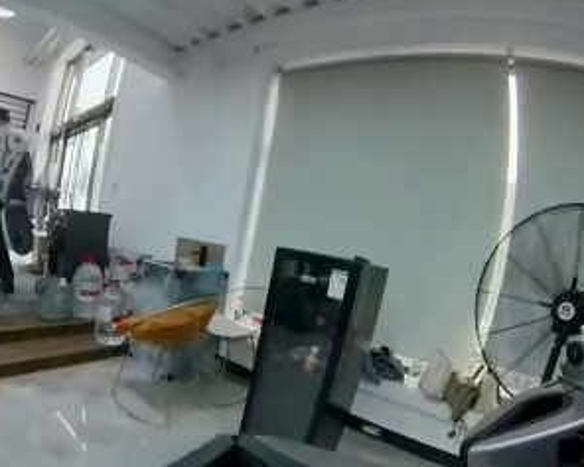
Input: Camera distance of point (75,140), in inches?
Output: 183.6 in
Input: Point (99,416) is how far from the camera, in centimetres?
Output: 117.8 cm
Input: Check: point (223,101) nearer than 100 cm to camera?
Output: No
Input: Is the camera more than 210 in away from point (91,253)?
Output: No
